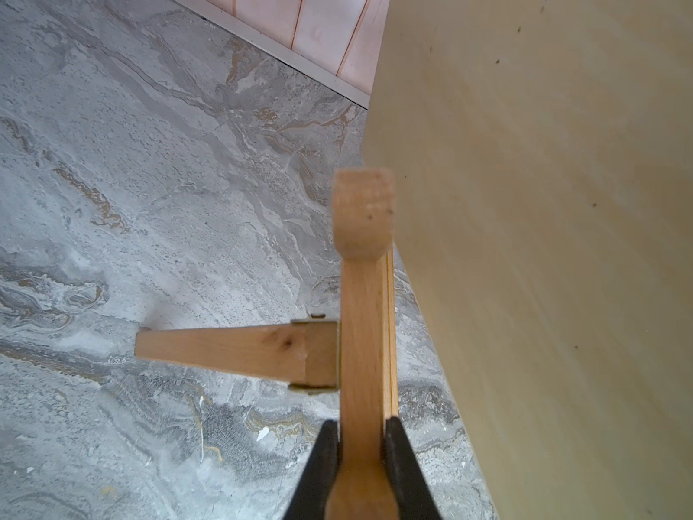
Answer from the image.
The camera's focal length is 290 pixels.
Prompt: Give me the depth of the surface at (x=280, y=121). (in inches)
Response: 13.4 inches.

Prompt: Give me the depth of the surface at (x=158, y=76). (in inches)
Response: 12.0 inches.

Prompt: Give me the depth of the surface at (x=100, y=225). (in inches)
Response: 10.4 inches.

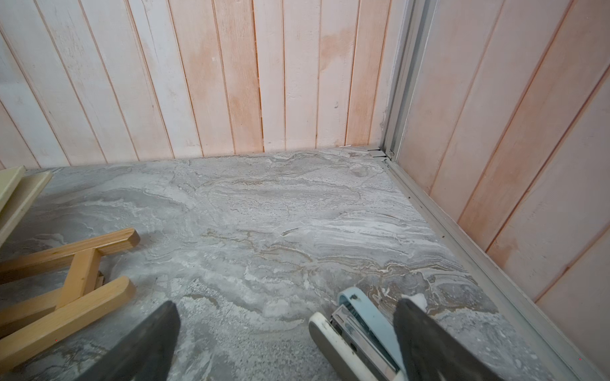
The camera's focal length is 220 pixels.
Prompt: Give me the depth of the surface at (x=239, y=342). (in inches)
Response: 7.4 inches.

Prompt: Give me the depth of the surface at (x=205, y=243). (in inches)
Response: 10.6 inches.

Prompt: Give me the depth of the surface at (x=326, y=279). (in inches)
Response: 9.3 inches.

